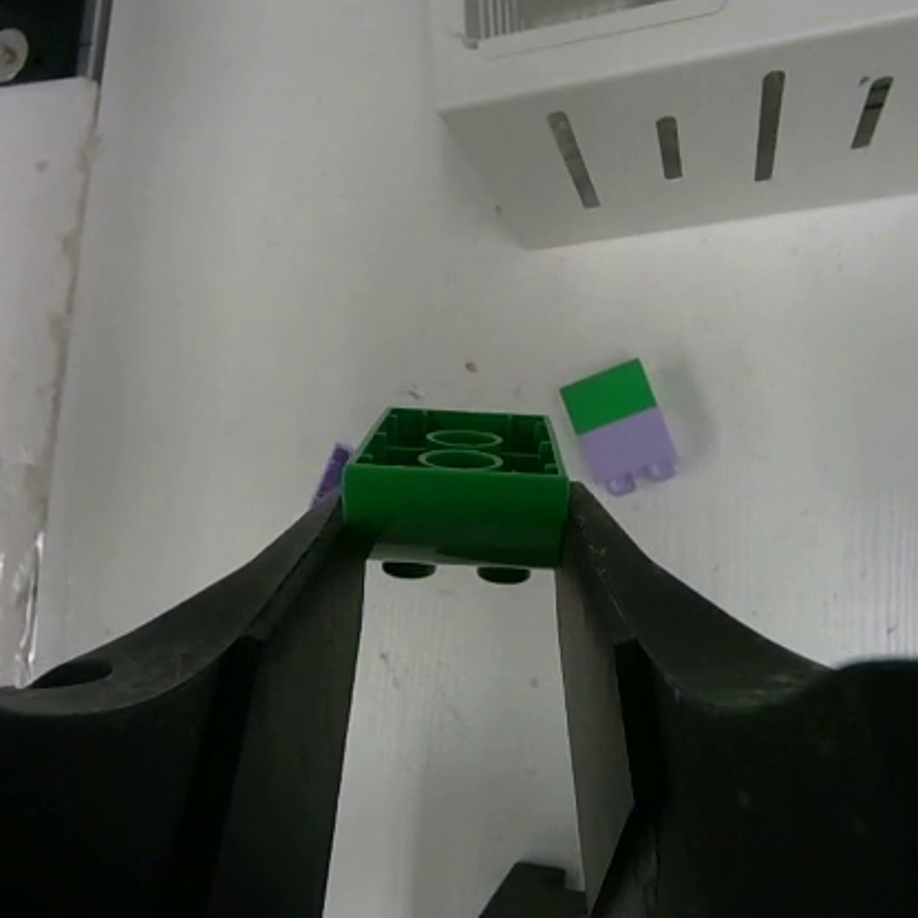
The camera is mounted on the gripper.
Question: which direction does the small purple brick at column 627, row 449 have to move sideways to be centered in the pic?
Answer: left

Question: Is the small purple brick at column 627, row 449 thinner than 0.9 centimeters across?
Answer: no

Question: Which way does the green brick at column 612, row 393 need to move, left or right, to be horizontally centred in the photo?
Answer: left

Question: In screen terms, is the small purple brick at column 627, row 449 up or down from the white container at column 652, row 62?
Answer: down

Question: In image coordinates, must the white container at column 652, row 62 move up or down to reach the green brick at column 612, row 393?
Answer: down

